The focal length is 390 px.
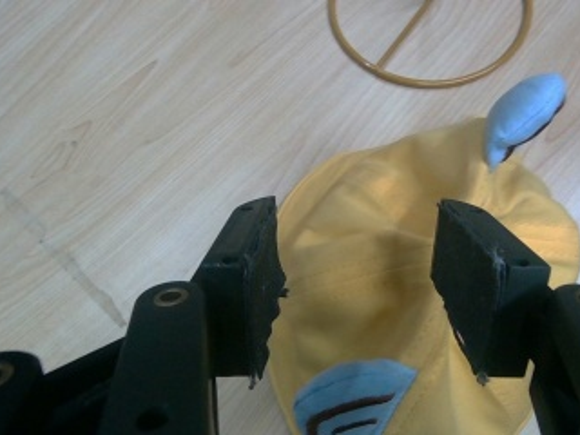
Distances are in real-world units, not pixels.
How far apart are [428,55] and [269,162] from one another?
14.9 cm

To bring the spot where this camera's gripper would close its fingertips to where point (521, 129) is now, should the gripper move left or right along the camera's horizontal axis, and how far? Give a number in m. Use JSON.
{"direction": "right", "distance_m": 0.060}

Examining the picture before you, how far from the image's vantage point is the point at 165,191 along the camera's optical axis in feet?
0.978

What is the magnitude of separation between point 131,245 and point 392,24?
0.863 ft

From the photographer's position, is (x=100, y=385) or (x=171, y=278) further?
(x=171, y=278)

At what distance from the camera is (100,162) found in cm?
31.3

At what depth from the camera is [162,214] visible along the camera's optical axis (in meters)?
0.293

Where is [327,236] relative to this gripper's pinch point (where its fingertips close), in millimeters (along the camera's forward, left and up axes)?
(73, 1, -1)

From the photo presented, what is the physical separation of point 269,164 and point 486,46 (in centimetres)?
19.1

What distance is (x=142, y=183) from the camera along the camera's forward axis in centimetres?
30.3

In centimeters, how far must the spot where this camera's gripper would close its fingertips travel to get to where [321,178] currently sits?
16.7

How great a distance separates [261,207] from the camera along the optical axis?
10.6cm

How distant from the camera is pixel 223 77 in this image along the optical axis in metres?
0.319

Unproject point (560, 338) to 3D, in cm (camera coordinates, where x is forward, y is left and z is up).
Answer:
(6.0, -4.4, -2.0)

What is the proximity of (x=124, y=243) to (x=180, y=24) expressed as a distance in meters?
0.191

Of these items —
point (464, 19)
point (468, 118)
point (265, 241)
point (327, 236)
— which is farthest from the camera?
point (464, 19)

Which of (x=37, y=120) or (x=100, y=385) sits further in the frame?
(x=37, y=120)

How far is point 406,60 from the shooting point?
0.980ft

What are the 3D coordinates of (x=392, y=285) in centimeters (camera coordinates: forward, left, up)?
(15.5, -4.1, -2.7)

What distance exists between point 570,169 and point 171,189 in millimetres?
285

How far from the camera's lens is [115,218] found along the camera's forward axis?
0.298m

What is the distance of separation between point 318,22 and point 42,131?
23.8 centimetres

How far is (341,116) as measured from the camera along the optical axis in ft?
0.966

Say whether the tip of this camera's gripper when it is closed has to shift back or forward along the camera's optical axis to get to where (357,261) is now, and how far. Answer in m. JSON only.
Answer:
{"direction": "forward", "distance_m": 0.050}

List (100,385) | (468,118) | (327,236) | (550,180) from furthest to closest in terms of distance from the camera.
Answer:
(468,118) → (550,180) → (327,236) → (100,385)

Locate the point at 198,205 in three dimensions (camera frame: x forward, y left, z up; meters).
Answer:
(0.291, 0.066, 0.008)

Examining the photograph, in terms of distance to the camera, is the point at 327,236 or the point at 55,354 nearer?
the point at 327,236
